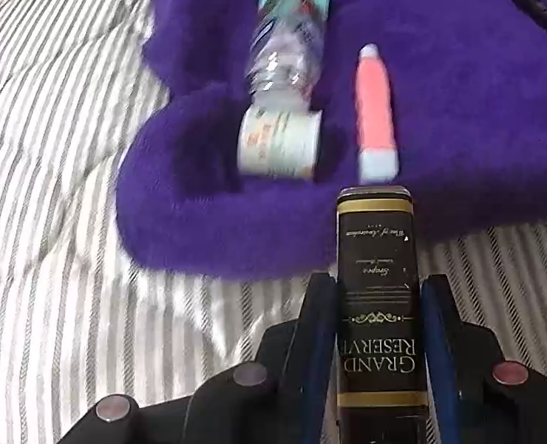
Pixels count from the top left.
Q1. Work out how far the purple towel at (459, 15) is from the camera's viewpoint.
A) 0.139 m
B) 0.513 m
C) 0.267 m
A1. C

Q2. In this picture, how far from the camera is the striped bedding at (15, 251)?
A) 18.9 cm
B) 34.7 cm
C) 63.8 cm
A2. A

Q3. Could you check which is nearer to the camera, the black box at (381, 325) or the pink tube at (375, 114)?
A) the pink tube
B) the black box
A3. B

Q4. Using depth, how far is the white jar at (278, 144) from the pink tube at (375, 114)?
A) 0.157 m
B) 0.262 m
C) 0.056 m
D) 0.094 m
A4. C

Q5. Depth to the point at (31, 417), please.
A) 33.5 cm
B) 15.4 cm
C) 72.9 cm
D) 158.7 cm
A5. B

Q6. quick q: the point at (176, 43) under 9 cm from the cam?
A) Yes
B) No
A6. B

